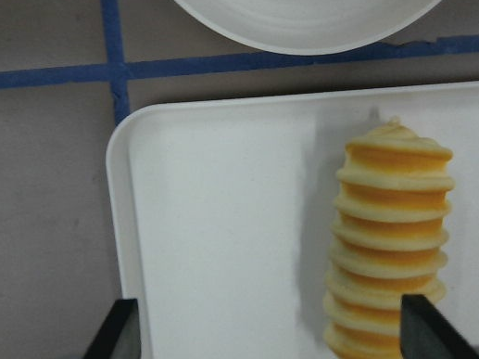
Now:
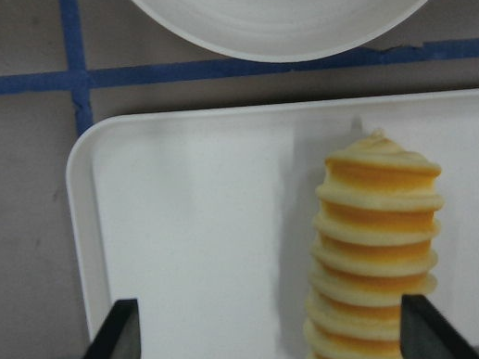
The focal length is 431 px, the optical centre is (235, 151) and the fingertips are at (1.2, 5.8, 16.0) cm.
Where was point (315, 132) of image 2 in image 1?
[335, 120]
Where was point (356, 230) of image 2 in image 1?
[374, 208]
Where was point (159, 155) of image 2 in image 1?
[191, 141]
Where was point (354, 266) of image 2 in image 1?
[373, 241]
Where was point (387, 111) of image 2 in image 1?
[403, 101]
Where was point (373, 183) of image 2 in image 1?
[391, 165]
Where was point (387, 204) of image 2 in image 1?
[403, 184]
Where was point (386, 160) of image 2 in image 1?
[402, 144]
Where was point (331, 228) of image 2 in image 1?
[351, 207]
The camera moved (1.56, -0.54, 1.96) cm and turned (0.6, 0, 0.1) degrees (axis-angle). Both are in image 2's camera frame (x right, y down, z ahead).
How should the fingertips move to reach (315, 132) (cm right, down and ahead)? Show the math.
In image 1: (335, 120)
Lens distortion: small
Corrected for the turn = (335, 120) rotated by (-0.6, 0, -0.1) degrees = (335, 124)
Shift in x = 335 - 315 = 20 px
Pixels from centre = 335 - 235 = 100 px
Depth = (focal length · move right - pixels from centre · move ahead) / shift = (431 · 1.56 - 100 · 1.96) / 20 = (672.36 - 196) / 20 = 476.36 / 20 = 23.8 cm
Right of the camera = (x - centre x) · depth / focal length = (315 - 235) · 23.8 / 431 = 4.4 cm
Down from the camera = (y - centre y) · depth / focal length = (132 - 151) · 23.8 / 431 = -1.0 cm
From the fingertips = (right, down, depth) - fingertips = (4.4, -1.0, 23.8) - (1.2, 5.8, 16.0) = (3.2, -6.8, 7.8) cm
Would the fingertips close on that exact spot? no
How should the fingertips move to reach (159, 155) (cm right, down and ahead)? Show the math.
In image 1: (191, 141)
Lens distortion: small
Corrected for the turn = (191, 141) rotated by (-0.6, 0, -0.1) degrees = (191, 146)
Shift in x = 191 - 159 = 32 px
Pixels from centre = 191 - 235 = -44 px
Depth = (focal length · move right - pixels from centre · move ahead) / shift = (431 · 1.56 - (-44) · 1.96) / 32 = (672.36 - (-86.24)) / 32 = 758.6 / 32 = 23.7 cm
Right of the camera = (x - centre x) · depth / focal length = (159 - 235) · 23.7 / 431 = -4.2 cm
Down from the camera = (y - centre y) · depth / focal length = (155 - 151) · 23.7 / 431 = 0.2 cm
From the fingertips = (right, down, depth) - fingertips = (-4.2, 0.2, 23.7) - (1.2, 5.8, 16.0) = (-5.4, -5.6, 7.7) cm
Would the fingertips close on that exact spot? no
